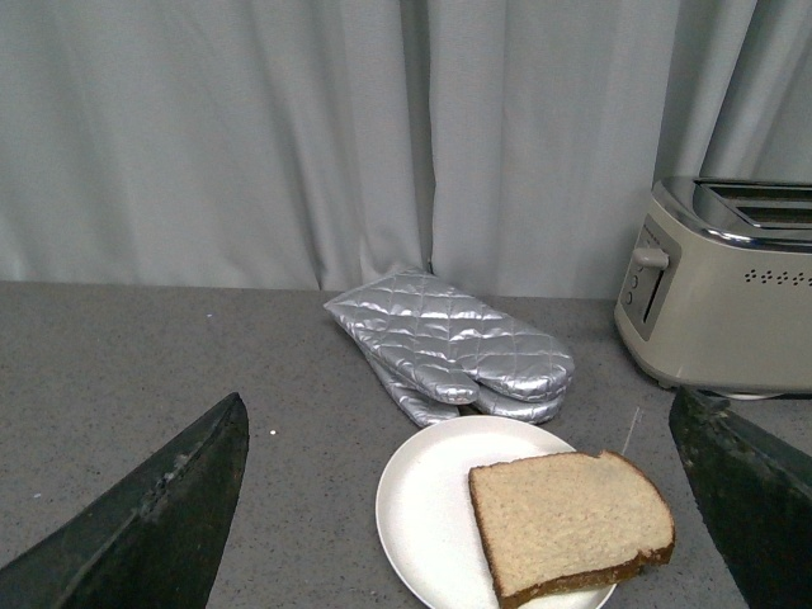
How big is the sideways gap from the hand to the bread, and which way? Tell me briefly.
11.1 cm right.
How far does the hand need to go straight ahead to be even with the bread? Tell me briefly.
Still 16.9 cm.
